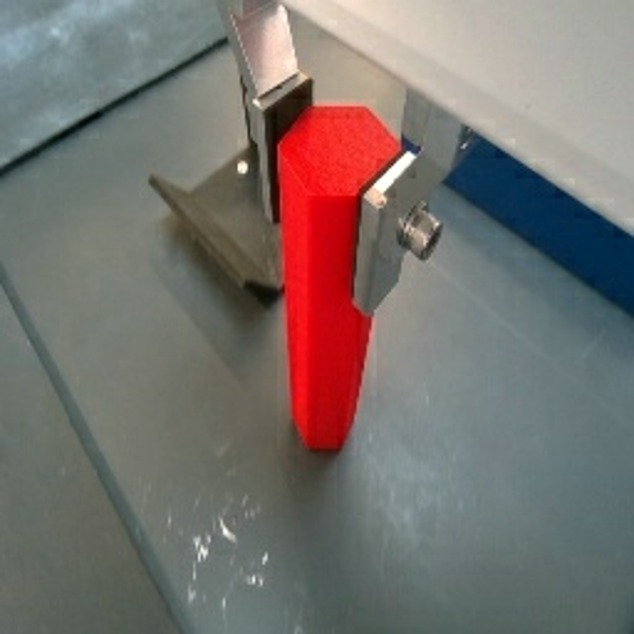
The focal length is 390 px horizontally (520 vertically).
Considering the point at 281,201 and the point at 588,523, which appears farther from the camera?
the point at 588,523

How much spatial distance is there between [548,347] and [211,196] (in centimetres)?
27.7

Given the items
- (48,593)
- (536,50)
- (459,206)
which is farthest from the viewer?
(459,206)

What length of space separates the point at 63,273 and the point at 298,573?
0.255m

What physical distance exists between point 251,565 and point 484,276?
225mm

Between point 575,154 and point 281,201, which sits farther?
point 281,201

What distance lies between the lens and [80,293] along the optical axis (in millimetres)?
301

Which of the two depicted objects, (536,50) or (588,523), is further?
(588,523)

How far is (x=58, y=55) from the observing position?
15.35 inches

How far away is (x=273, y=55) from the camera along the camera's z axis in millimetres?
126

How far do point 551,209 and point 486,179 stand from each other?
51 mm

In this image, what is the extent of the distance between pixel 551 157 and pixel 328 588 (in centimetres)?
19.3

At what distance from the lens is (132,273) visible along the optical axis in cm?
30.8

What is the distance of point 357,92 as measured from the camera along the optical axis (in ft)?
1.359

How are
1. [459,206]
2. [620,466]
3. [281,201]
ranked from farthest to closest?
[459,206], [620,466], [281,201]

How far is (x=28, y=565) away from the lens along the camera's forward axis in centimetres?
17.5

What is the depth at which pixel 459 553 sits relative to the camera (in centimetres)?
21.1

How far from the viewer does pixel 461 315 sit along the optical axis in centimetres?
28.0

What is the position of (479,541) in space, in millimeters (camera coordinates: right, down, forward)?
(94, 94, 213)

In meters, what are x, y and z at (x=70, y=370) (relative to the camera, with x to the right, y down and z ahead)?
(-0.169, 0.028, 0.270)

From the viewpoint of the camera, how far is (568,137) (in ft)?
0.202

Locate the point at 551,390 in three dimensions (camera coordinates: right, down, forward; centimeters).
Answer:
(15.9, 3.6, 25.2)

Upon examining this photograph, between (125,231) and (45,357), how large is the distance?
99mm
